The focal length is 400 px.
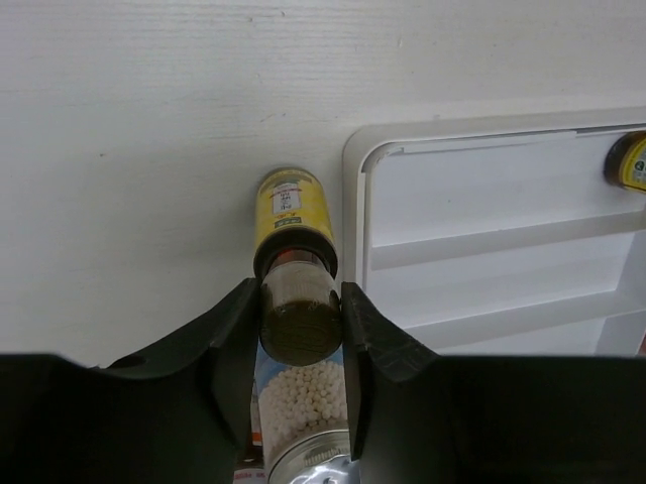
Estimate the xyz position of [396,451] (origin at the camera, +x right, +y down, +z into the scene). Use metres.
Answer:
(0.012, 0.032, 0.061)

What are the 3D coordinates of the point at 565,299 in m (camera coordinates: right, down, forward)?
(0.228, 0.049, 0.358)

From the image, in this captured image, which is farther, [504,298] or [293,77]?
[504,298]

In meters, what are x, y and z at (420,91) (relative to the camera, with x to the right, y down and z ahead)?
(0.068, -0.101, 0.257)

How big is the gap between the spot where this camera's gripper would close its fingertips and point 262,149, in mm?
132

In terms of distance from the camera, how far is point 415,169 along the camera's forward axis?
0.270 m

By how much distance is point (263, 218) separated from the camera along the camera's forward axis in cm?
19.2

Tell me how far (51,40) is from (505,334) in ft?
1.294

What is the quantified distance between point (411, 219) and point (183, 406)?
0.798 ft

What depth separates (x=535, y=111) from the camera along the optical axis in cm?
28.1

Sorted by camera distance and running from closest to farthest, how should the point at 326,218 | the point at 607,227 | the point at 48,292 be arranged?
the point at 326,218
the point at 48,292
the point at 607,227

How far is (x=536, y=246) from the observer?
1.063ft

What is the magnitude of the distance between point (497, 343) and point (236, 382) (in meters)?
0.324

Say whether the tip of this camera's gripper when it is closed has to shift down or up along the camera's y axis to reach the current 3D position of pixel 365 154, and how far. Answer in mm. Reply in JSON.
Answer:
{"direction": "up", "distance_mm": 68}

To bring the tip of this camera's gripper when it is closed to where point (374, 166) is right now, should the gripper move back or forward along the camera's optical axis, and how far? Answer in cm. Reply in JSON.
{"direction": "forward", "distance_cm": 7.4}

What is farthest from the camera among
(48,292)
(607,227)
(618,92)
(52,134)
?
(607,227)

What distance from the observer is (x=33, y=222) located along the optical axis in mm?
241

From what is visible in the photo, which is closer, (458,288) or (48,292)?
(48,292)

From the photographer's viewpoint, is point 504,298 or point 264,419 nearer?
point 264,419

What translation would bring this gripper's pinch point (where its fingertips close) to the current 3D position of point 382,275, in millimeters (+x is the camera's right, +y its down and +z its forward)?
(56, 6, 153)

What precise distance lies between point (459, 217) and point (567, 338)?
0.650 feet

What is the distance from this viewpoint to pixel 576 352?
15.55 inches

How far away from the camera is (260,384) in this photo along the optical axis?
0.733ft

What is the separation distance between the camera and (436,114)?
0.873 ft

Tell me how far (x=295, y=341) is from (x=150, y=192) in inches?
6.46

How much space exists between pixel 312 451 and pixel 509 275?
240mm

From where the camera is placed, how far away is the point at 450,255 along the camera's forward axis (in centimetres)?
30.8
